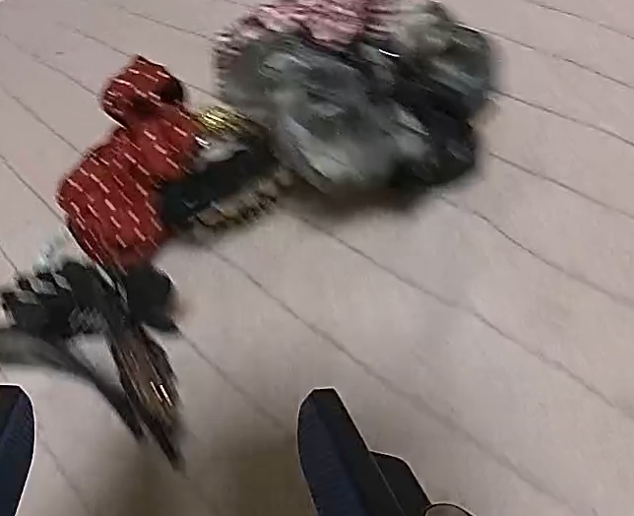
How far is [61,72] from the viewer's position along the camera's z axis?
364mm

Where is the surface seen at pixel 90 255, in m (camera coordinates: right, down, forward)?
(-0.092, -0.001, 0.236)

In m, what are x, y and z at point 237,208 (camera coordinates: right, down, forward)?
(-0.030, -0.019, 0.226)

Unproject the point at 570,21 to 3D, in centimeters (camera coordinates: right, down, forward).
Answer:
(13.2, -11.3, 26.8)

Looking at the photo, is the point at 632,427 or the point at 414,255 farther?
the point at 414,255

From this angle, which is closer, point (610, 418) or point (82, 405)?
point (610, 418)

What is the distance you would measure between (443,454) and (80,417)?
132 millimetres

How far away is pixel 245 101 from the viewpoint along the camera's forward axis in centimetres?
22.1

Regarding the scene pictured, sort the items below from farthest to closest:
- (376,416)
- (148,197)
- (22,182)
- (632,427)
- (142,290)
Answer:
(22,182), (148,197), (142,290), (376,416), (632,427)

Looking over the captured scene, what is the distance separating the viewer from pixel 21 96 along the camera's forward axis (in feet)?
1.18

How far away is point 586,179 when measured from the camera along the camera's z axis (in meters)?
0.22

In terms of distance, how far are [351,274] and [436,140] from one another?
2.23 inches

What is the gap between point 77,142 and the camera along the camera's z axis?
31.3cm

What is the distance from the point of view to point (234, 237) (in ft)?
0.80

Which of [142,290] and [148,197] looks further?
[148,197]

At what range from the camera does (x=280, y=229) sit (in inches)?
9.51

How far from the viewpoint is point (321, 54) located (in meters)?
0.21

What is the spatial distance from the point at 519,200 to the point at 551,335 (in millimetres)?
56

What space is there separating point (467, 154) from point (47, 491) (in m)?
0.19

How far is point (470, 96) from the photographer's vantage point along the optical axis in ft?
0.65

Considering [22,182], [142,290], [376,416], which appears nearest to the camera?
[376,416]

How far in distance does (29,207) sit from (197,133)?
0.12 m

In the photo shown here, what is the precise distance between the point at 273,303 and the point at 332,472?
0.13 m
